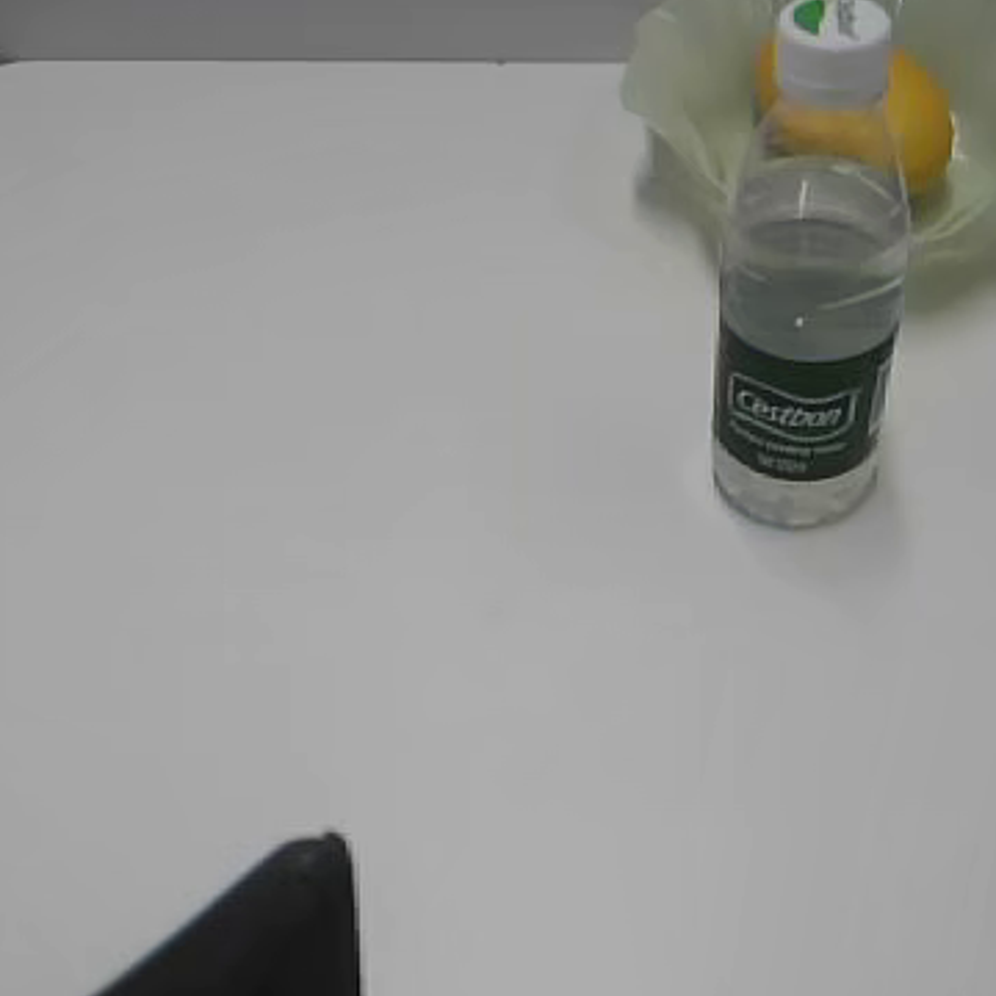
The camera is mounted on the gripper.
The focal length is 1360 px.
Give the vertical distance between the gripper's pointing direction and the bottle in the hand-mounted camera view.
3.0 centimeters up
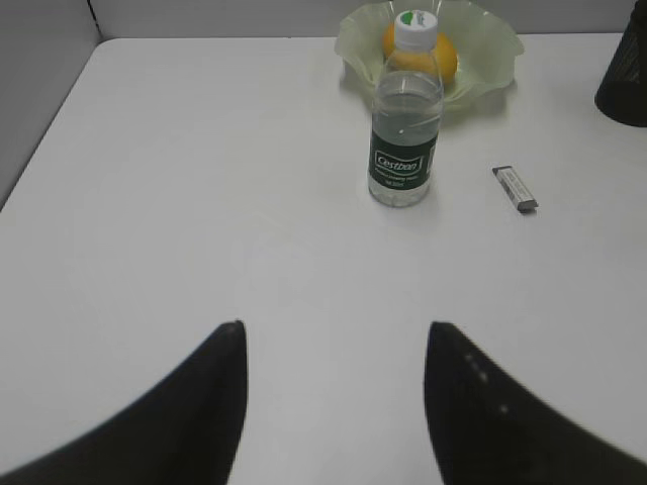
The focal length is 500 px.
Give the vertical distance between the gripper's pointing direction and the bottle at (407, 103) in the hand-mounted camera view.
2.5 centimeters up
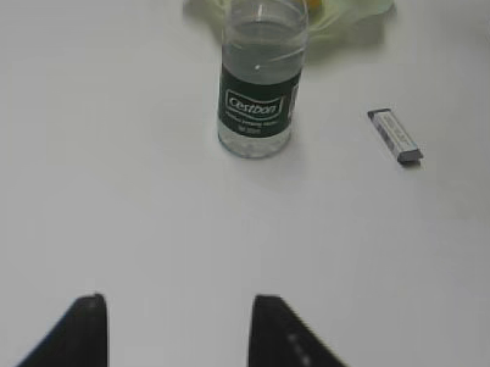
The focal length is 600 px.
Give the vertical distance between the gripper's pointing direction and the bottle at (265, 32) in the hand-mounted camera view.
2.5 centimeters up
